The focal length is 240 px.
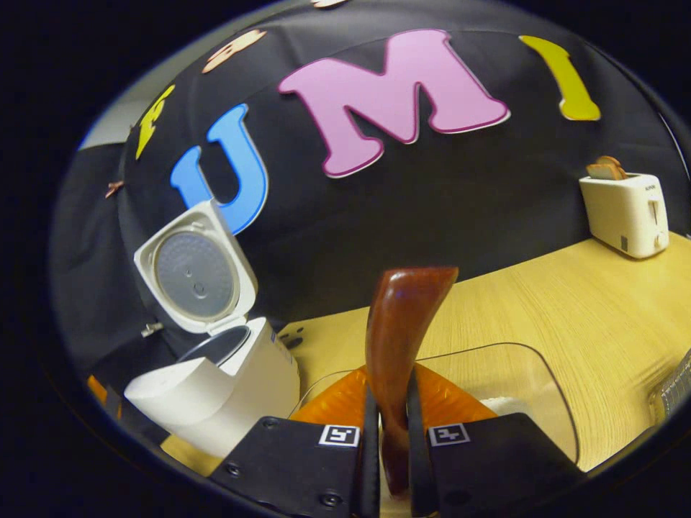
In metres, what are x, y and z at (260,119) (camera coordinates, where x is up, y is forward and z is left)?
(0.316, 0.366, 0.187)

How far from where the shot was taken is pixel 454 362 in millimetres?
275

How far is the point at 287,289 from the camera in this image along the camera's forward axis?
592 mm

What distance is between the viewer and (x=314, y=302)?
605 millimetres

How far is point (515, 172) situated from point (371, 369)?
45.1 cm

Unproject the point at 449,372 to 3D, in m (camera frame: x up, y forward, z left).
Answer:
(-0.181, 0.261, -0.138)

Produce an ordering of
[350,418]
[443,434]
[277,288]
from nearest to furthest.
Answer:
[443,434]
[350,418]
[277,288]

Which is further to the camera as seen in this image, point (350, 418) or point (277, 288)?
point (277, 288)

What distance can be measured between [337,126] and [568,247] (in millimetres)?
591

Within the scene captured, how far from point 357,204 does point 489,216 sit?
26.3 cm

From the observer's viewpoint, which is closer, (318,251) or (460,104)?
(460,104)

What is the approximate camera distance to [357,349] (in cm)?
43.0

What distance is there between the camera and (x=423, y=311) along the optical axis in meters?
0.076

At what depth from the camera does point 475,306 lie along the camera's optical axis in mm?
380

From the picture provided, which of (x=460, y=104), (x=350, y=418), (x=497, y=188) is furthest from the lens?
(x=497, y=188)

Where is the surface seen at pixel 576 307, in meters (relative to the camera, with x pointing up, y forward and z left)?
(-0.084, 0.211, -0.347)

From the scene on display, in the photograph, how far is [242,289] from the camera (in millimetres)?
378

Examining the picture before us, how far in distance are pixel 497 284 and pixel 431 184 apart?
273mm

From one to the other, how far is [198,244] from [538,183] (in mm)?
648

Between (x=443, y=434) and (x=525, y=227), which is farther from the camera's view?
(x=525, y=227)

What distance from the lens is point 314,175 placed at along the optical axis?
0.409 metres

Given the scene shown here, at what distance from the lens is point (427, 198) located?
0.395 m

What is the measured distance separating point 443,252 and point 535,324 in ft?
0.843
